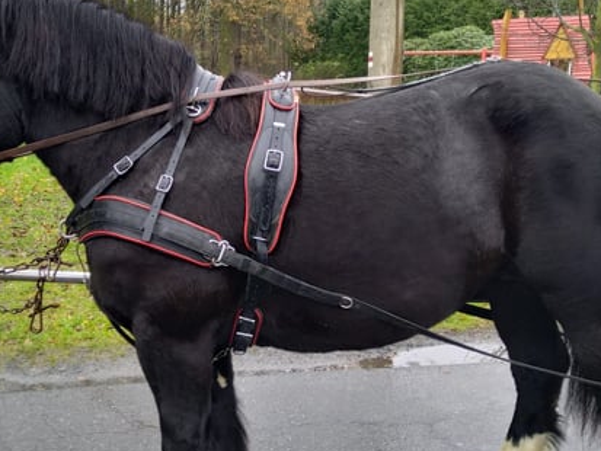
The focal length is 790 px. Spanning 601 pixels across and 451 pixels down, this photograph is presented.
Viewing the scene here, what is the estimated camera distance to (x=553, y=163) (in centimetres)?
268

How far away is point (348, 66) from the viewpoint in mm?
27351

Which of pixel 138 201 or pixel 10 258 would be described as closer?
pixel 138 201

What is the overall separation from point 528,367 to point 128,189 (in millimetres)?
1577

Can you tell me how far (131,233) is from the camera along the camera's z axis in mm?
2473

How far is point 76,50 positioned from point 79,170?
16.2 inches

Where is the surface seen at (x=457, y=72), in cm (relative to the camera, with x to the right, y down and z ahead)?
(57, -56, 291)

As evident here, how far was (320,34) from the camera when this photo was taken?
92.8ft

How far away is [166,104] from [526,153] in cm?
122

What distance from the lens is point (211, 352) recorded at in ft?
8.54

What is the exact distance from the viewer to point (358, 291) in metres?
2.65

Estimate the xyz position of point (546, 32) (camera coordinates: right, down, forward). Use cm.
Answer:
(421, -332, 1373)

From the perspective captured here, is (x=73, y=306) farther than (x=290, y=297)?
Yes

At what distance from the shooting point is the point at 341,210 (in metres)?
2.59

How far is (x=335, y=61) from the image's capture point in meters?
27.7

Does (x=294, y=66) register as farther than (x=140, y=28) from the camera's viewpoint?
Yes

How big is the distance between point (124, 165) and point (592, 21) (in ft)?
40.5

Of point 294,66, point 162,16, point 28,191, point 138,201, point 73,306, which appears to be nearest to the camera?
point 138,201

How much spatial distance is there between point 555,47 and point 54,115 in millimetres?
11758

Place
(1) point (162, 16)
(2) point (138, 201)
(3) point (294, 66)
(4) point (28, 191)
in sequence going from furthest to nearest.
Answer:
(3) point (294, 66) → (1) point (162, 16) → (4) point (28, 191) → (2) point (138, 201)

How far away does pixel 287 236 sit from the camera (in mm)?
2578

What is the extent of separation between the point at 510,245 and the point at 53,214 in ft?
22.5

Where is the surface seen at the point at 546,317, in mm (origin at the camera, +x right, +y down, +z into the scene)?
(984, 369, 3244)
